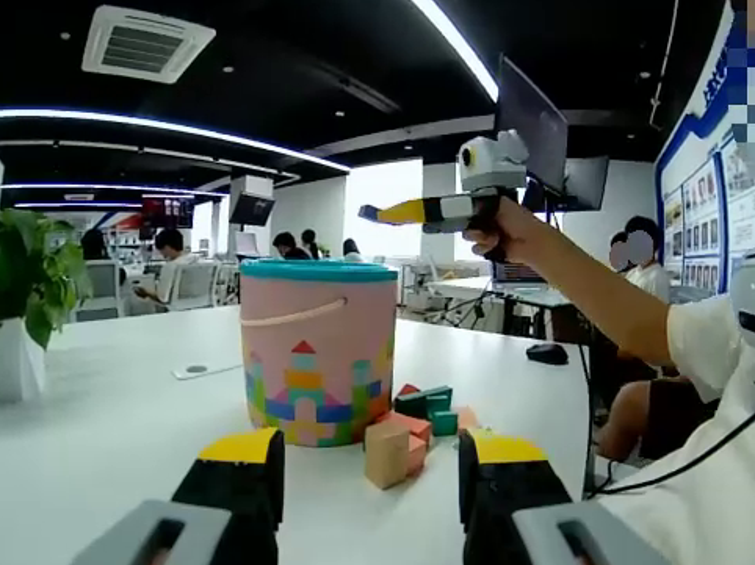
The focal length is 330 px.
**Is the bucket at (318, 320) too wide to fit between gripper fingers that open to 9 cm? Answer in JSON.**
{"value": true}

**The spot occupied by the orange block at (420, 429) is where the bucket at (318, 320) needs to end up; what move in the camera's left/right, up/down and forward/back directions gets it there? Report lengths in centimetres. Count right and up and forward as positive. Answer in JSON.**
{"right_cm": 10.7, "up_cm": -12.4, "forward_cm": 1.3}

